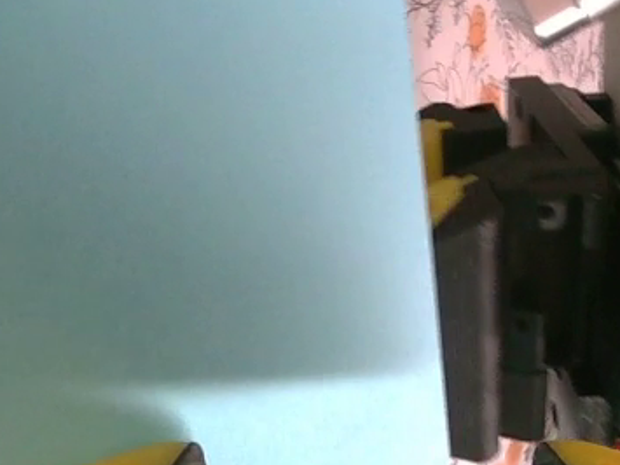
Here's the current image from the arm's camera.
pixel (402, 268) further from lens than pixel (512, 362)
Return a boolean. False
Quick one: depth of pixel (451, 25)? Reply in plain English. Approximately 0.270 m.
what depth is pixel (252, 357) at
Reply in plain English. I'd estimate 0.095 m.
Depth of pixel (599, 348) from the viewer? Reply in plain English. Maybe 0.133 m.
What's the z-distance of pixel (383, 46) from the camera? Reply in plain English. Approximately 0.080 m.
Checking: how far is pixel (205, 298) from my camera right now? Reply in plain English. 0.092 m or so.
